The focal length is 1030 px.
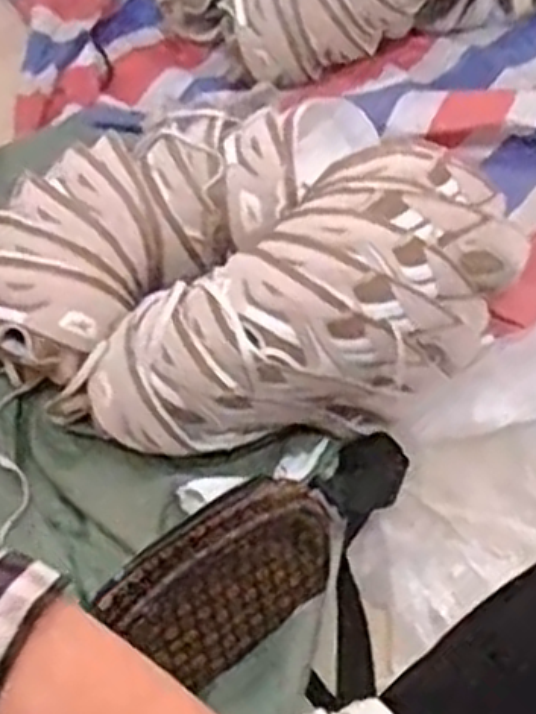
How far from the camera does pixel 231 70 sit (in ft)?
4.481

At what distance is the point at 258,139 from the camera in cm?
101.1

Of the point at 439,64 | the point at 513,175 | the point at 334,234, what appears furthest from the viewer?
the point at 439,64

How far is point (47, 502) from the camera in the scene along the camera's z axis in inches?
36.96

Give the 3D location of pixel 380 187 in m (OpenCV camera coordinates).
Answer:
(0.100, -0.151, 0.919)

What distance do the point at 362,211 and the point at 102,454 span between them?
32.3cm

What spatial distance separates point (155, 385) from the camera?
890 mm

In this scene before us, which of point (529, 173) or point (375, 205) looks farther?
point (529, 173)

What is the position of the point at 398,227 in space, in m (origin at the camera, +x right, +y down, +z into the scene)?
(0.116, -0.115, 0.916)

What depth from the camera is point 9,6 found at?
4.981 feet

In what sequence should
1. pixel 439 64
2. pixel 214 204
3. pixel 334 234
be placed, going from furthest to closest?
pixel 439 64 → pixel 214 204 → pixel 334 234

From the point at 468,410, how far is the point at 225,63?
0.660 metres

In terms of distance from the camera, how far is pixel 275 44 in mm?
1279

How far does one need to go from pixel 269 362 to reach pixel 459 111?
510mm

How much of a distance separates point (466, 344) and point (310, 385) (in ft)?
0.556

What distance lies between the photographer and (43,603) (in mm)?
287

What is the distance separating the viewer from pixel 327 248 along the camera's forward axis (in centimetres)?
90.2

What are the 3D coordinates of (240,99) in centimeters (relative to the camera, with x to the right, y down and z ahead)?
(-3.1, -29.3, 117.3)

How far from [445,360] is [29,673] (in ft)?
2.371

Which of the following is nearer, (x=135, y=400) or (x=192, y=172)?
(x=135, y=400)

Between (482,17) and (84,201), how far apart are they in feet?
2.201

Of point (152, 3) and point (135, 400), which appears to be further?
point (152, 3)

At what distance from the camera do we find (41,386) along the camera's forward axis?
1000 millimetres
